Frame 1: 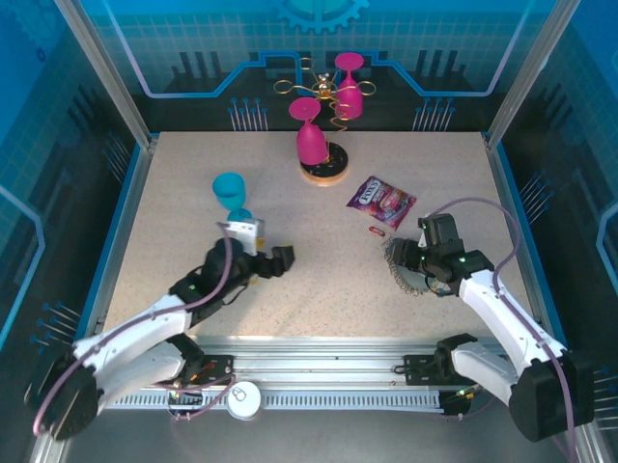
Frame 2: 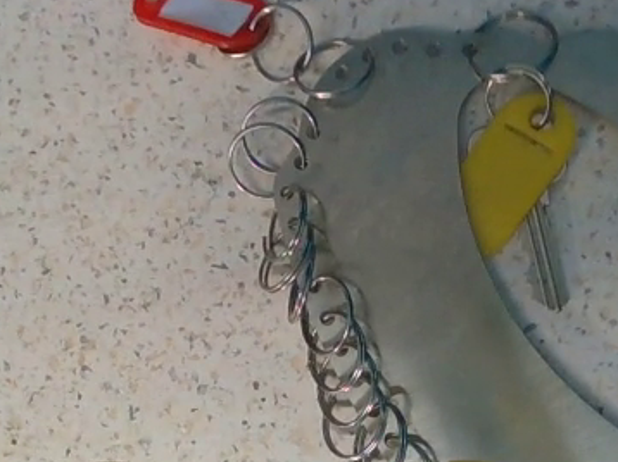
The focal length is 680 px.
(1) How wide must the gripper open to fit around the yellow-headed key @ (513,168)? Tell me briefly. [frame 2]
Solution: Best guess: 22 mm.
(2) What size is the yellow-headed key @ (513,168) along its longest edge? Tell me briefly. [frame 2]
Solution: 40 mm or so.
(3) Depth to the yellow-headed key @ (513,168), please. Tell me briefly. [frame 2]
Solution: About 180 mm from the camera.
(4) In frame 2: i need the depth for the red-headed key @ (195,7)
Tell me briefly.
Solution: Roughly 218 mm from the viewpoint.
